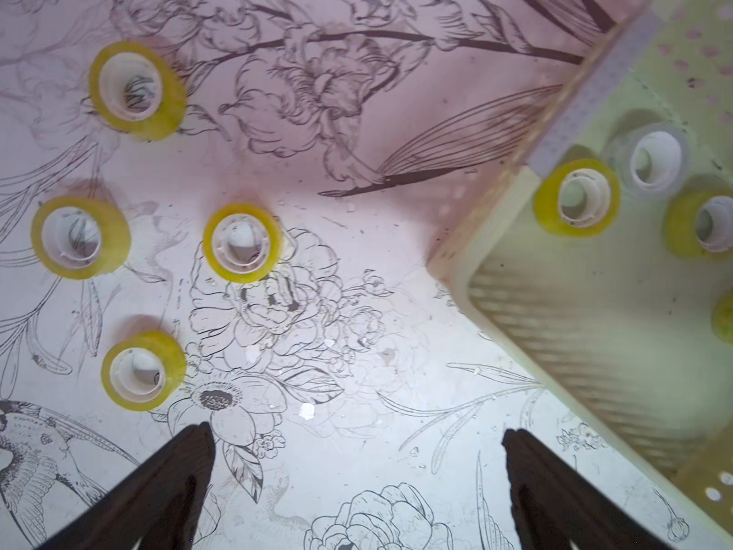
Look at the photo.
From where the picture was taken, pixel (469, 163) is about 21.3 centimeters away.
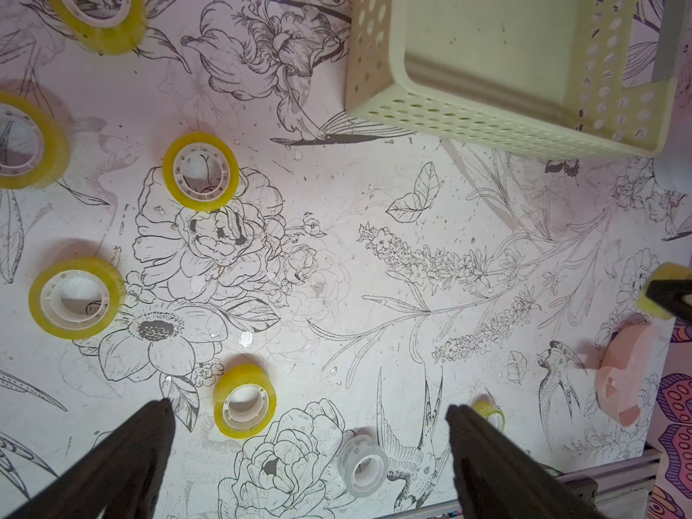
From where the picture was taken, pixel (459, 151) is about 29.4 centimeters away.
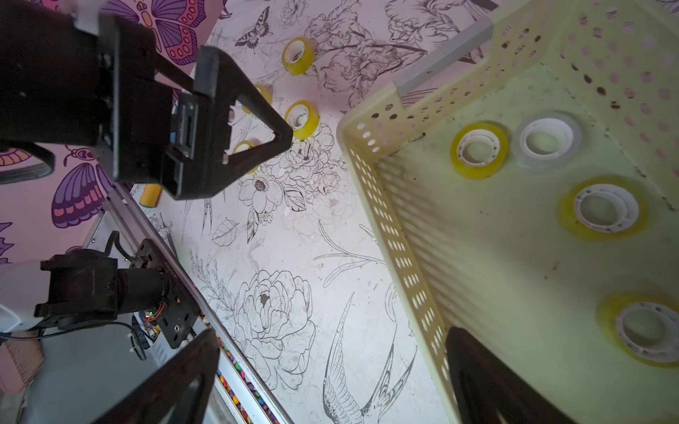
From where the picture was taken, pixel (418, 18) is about 30.4 centimeters away.
